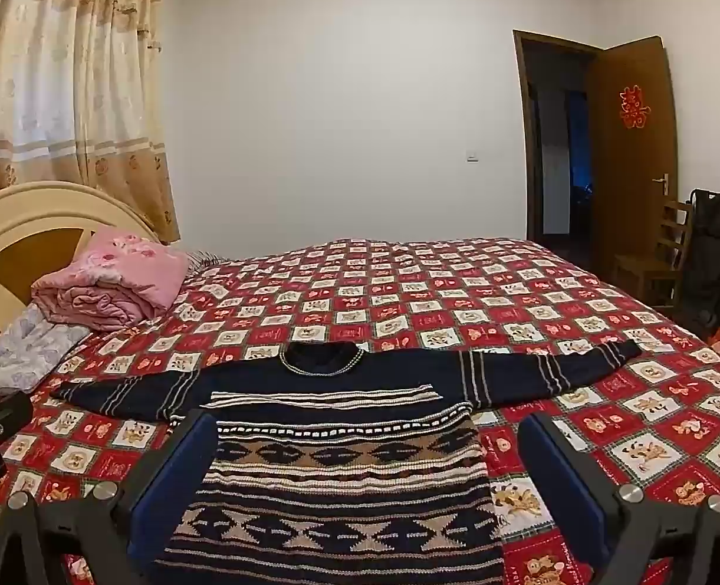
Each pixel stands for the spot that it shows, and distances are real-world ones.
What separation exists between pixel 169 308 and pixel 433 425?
970 mm

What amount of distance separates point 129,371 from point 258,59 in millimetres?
2242

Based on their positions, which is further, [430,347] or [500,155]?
[500,155]

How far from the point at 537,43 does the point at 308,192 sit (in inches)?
87.66

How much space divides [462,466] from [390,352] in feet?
1.045

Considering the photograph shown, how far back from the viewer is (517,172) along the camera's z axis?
2.439m

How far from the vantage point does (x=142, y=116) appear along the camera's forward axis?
1534 mm

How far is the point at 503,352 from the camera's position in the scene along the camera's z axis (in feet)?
2.108

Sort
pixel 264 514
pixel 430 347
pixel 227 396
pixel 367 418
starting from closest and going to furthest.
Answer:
pixel 264 514
pixel 367 418
pixel 227 396
pixel 430 347

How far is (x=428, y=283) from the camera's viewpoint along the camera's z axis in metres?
1.129

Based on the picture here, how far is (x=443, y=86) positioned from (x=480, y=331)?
2151 millimetres

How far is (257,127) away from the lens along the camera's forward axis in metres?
2.208

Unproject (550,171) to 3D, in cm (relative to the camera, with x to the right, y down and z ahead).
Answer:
(234.7, -152.9, 388.6)

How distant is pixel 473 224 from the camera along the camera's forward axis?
8.343ft

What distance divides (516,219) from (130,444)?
272.1 centimetres

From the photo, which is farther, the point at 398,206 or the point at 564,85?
the point at 564,85

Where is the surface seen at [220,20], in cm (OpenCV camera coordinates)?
(-100.8, -197.1, 192.3)

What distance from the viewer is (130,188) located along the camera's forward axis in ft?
5.200

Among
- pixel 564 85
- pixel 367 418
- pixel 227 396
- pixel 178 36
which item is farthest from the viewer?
pixel 564 85

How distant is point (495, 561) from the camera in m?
0.274

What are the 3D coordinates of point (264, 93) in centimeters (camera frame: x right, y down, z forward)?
(-65.0, -135.7, 214.4)

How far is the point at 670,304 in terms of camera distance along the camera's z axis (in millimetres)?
1720

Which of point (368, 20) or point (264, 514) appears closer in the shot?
point (264, 514)
